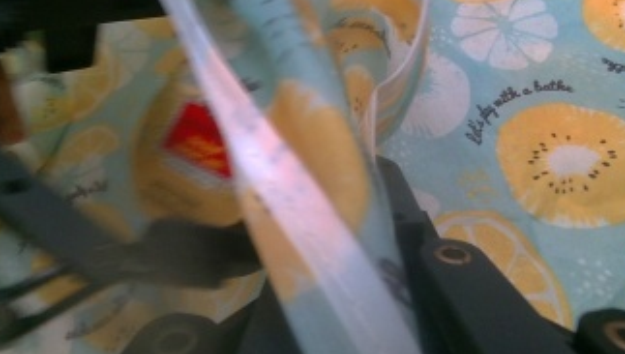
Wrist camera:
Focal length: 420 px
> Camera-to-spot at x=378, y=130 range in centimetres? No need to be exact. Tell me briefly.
Roughly 17 cm.
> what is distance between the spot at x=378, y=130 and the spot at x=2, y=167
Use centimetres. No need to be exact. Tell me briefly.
Around 12 cm, point to point.
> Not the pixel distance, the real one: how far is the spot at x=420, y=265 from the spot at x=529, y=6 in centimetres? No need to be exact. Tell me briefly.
Looks like 16 cm.
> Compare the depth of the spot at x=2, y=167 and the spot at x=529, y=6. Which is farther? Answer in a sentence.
The spot at x=529, y=6 is the farther one.
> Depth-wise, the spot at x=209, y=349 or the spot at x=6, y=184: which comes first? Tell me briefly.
The spot at x=209, y=349, it seems.
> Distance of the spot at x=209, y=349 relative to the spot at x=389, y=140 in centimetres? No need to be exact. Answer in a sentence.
The distance is about 13 cm.
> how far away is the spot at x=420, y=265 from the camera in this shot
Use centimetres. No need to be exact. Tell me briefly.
Around 7 cm.
